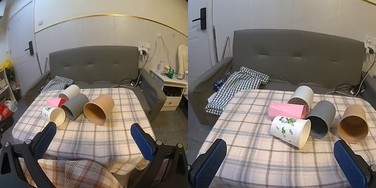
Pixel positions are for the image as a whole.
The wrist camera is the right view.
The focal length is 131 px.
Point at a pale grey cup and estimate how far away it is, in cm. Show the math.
Pixel: (302, 96)
Edges: (293, 92), (312, 102)
Size in the image = √((312 − 293)² + (102 − 92)²) = 21 px
Real size ≈ 6.7 cm
Depth = focal length × real size ÷ size in the image = 131 × 6.7 ÷ 21 = 41.8 cm
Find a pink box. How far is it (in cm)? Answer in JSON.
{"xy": [286, 110], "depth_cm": 35.1}
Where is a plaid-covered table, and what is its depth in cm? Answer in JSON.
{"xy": [263, 161], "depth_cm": 27.1}
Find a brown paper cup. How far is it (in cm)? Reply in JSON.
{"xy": [353, 124], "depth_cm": 36.5}
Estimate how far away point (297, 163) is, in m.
0.273
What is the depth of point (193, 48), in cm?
122.7
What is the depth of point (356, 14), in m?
0.828
